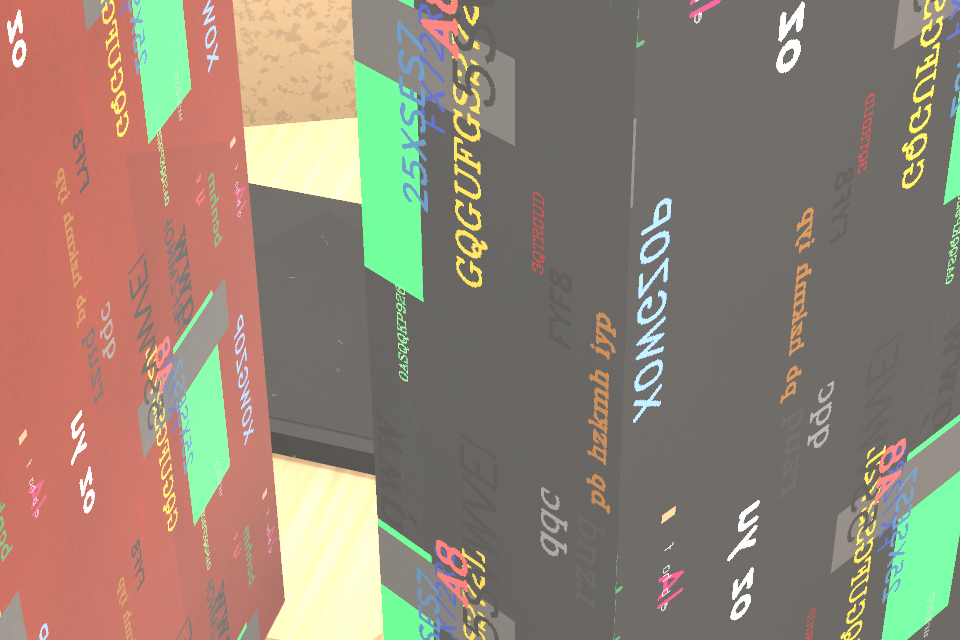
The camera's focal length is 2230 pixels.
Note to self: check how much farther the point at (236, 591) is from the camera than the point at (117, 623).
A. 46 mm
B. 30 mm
A. 46 mm
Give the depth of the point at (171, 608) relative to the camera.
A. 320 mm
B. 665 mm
A. 320 mm
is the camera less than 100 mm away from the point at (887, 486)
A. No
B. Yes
A. No
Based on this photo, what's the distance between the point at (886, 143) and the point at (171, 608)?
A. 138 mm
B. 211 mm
A. 138 mm
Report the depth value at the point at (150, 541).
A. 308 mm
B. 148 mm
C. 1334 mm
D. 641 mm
A. 308 mm
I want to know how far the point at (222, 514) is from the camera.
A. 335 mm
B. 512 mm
A. 335 mm
